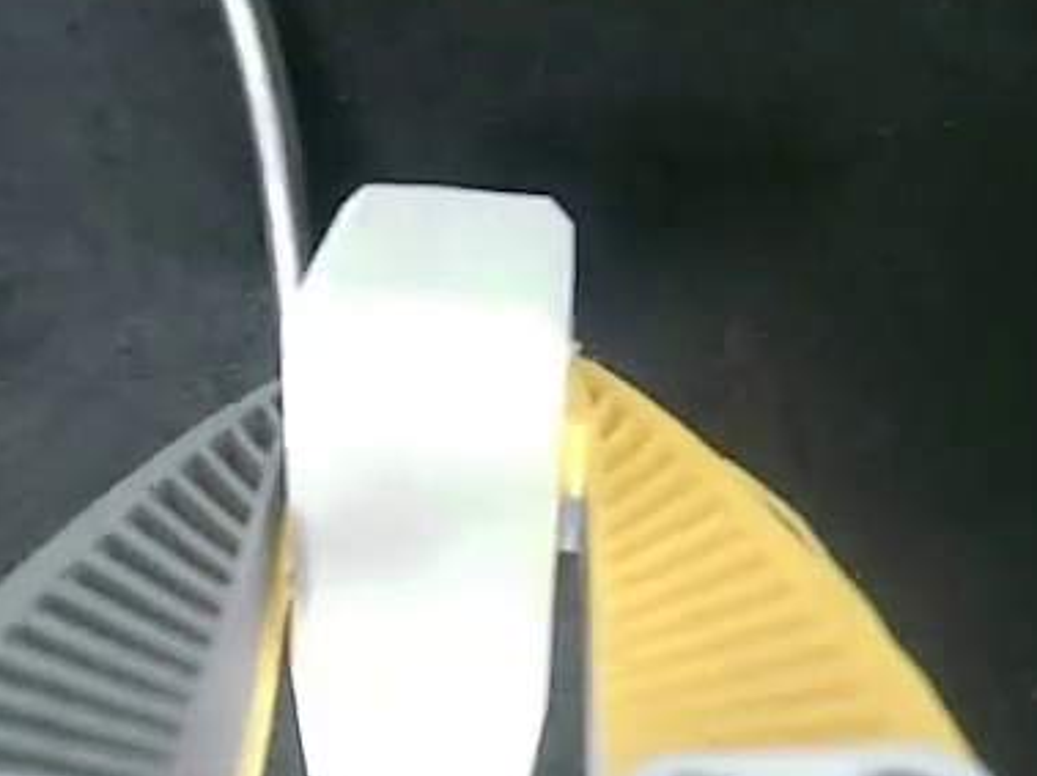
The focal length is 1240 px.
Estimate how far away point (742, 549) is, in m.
0.102
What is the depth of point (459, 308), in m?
0.097
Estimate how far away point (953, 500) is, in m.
0.142
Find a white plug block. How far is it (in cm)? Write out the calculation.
Position in the image: (426, 322)
Edge pixels: (289, 497), (555, 510)
Apparent size = sqrt((555 - 289)^2 + (510 - 497)^2) = 266 px
Actual size ≈ 2.2 cm
Depth = focal length * actual size / apparent size = 1240 * 2.2 / 266 = 10.3 cm
